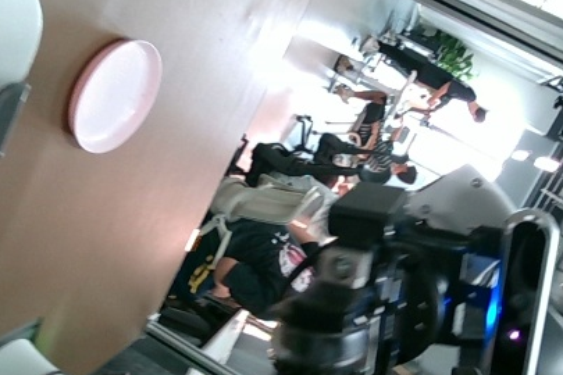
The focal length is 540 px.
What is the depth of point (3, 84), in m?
0.401
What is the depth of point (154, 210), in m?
1.210
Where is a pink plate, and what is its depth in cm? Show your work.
Location: (118, 85)
Edge pixels: (86, 149), (140, 40)
Apparent size = sqrt((140 - 86)^2 + (149 - 40)^2) = 122 px
Real size: about 18.4 cm
Depth = focal length * real size / apparent size = 540 * 18.4 / 122 = 81.4 cm
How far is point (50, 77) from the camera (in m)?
0.679
